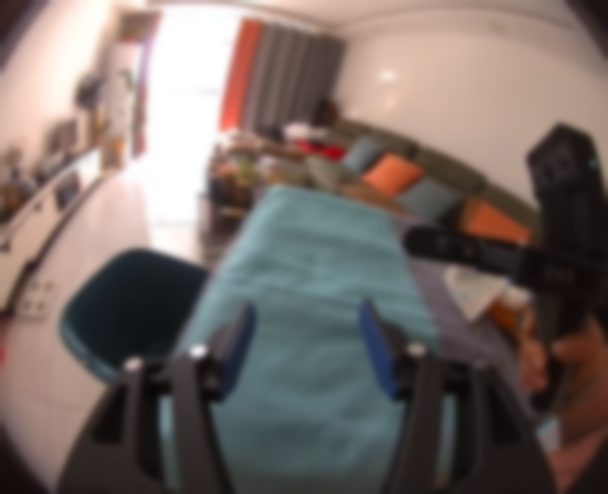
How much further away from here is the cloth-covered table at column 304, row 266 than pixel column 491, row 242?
About 0.127 m.

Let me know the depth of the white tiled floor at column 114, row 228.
The white tiled floor at column 114, row 228 sits about 1.308 m away.

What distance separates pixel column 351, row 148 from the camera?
Roughly 2.451 m from the viewpoint.

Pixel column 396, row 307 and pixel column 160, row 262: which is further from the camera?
pixel column 160, row 262

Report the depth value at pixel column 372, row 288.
I'd estimate 0.256 m.

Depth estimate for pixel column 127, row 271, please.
The camera is 0.265 m from pixel column 127, row 271.

